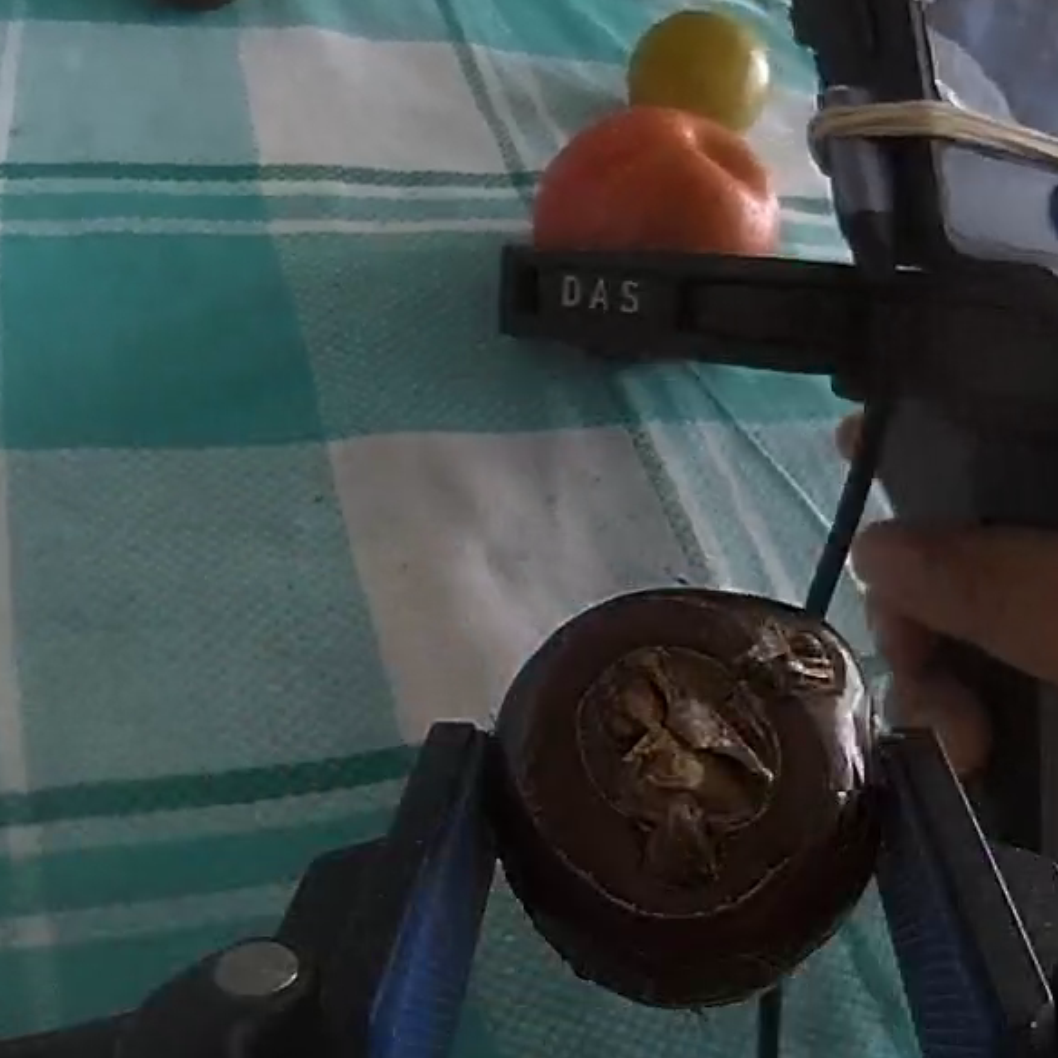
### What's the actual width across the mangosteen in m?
Roughly 0.04 m.

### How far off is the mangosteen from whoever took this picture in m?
Roughly 0.11 m.

